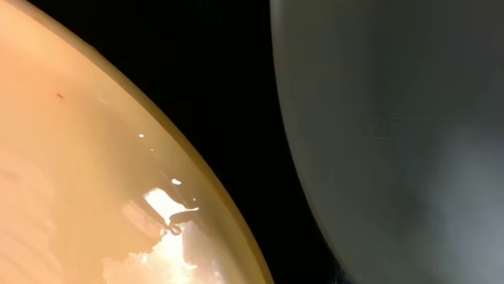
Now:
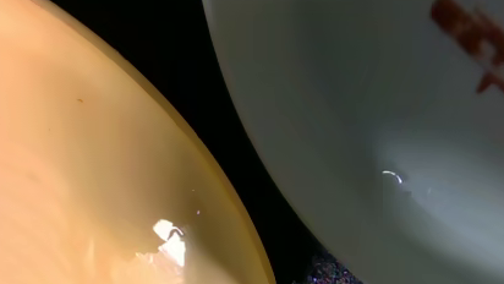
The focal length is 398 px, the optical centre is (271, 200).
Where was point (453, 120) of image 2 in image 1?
out of view
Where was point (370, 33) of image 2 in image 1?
[440, 68]
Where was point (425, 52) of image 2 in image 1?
[495, 96]
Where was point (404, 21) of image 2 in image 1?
[479, 60]
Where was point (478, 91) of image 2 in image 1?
out of view
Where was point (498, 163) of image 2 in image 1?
out of view
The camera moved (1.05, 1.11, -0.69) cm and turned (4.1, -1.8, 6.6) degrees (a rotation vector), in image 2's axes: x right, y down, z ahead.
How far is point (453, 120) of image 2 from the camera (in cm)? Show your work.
Same point in image 1: out of view, so can't triangulate
Depth ≈ 8.4 cm
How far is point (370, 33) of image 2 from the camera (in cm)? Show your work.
Same point in image 1: (440, 68)
Lens distortion: small
Without the rotation = (440, 68) rotated by (-4.1, 1.8, -6.6) degrees = (436, 78)
Shift in x = 436 − 370 = 66 px
Pixels from centre = 436 − 271 = 165 px
Depth = (focal length × move right − pixels from centre × move ahead) / shift = (398 × 1.05 − 165 × (-0.69)) / 66 = (417.9 − (-113.85)) / 66 = 531.75 / 66 = 8.1 cm
